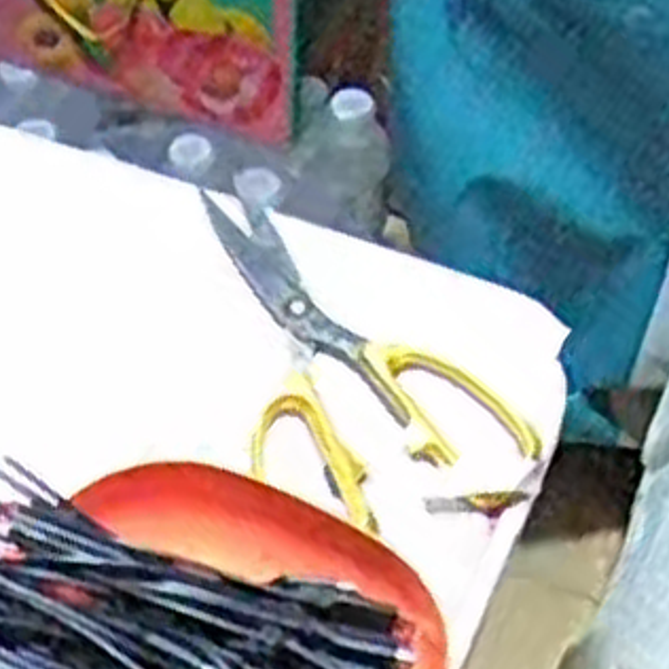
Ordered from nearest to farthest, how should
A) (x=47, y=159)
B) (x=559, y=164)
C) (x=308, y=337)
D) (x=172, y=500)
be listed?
(x=172, y=500) < (x=308, y=337) < (x=47, y=159) < (x=559, y=164)

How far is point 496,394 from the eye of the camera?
532 mm

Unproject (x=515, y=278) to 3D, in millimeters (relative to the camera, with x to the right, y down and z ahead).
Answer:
(113, -35, 900)

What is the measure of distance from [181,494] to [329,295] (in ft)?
0.383

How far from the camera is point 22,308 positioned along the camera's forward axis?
0.557m

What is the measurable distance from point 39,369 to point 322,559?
14.0cm

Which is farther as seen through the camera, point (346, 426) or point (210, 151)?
point (210, 151)

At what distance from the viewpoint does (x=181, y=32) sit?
0.971m

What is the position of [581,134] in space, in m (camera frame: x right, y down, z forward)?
(0.138, -0.112, 0.799)

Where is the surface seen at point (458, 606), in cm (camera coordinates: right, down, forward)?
(4.0, 8.8, 47.0)

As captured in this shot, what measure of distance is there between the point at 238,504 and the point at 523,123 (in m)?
0.403

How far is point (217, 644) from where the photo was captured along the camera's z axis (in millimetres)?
424

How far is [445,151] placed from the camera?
846 millimetres

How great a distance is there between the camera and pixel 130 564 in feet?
1.459

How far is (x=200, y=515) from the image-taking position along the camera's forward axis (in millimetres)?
473

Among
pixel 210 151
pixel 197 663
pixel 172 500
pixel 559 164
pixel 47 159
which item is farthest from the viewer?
pixel 210 151

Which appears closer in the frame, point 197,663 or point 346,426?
point 197,663

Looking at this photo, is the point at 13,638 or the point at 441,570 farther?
the point at 441,570

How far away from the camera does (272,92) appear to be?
3.218ft

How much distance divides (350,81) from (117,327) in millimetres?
539

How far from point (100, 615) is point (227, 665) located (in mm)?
42

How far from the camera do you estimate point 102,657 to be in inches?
16.38

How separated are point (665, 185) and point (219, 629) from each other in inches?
18.61
